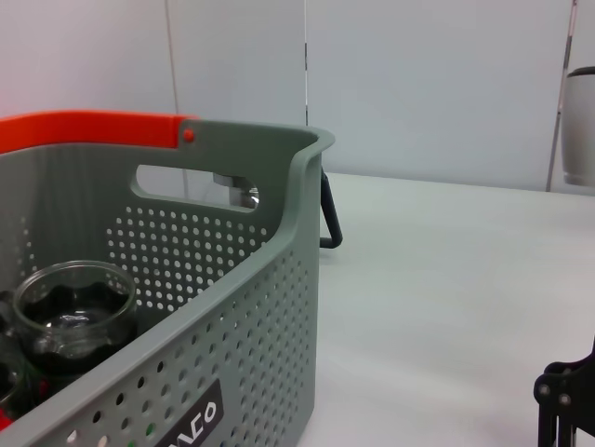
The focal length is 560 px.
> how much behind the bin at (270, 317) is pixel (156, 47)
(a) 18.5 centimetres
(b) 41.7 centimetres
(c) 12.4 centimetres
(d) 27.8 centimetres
(d)
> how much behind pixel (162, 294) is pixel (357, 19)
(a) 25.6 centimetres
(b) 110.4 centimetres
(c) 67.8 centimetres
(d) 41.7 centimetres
(d)
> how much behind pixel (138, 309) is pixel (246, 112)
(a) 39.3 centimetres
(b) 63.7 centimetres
(a)
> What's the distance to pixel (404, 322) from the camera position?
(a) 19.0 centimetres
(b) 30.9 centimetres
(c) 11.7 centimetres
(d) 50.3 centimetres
(d)
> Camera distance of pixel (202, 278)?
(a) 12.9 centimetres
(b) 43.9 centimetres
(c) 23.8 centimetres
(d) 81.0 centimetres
(b)
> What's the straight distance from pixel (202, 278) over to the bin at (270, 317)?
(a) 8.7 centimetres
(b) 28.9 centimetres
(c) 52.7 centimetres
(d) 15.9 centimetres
(d)
